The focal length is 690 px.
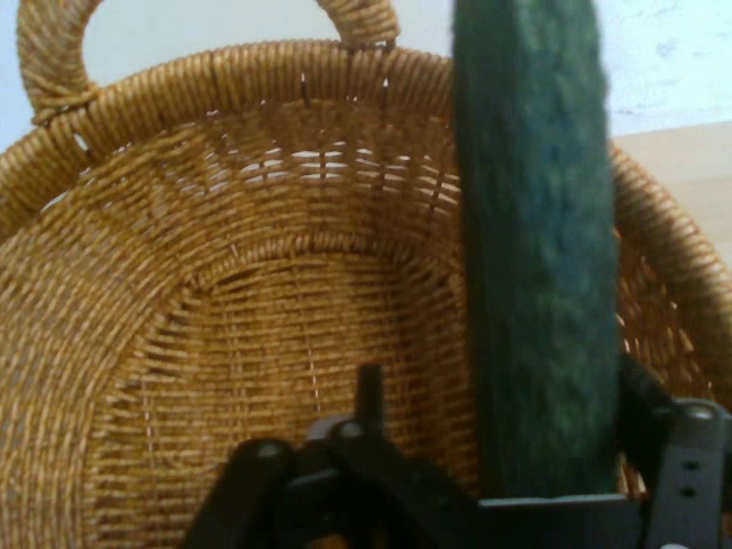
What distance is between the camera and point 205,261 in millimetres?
260

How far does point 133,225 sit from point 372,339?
95mm

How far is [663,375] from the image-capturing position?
20.9 centimetres

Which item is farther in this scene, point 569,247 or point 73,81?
point 73,81

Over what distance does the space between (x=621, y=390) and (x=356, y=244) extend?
0.430ft

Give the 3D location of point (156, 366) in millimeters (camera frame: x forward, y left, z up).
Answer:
(256, 77, -34)

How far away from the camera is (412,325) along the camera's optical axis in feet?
0.835

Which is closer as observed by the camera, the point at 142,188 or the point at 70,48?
the point at 70,48

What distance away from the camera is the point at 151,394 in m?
0.255

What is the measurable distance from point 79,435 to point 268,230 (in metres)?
0.100

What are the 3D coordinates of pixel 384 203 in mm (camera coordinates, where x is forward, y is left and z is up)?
(256, -7, 26)

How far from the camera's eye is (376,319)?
0.256m

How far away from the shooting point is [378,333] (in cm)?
25.5

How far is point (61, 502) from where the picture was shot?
24.7 centimetres

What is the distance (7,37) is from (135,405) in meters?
0.176

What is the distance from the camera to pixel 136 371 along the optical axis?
0.841 feet

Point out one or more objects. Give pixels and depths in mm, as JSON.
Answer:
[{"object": "woven basket wall", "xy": [229, 285], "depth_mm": 260}, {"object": "cucumber", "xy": [538, 251], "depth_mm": 142}]

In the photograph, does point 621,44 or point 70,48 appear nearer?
point 70,48
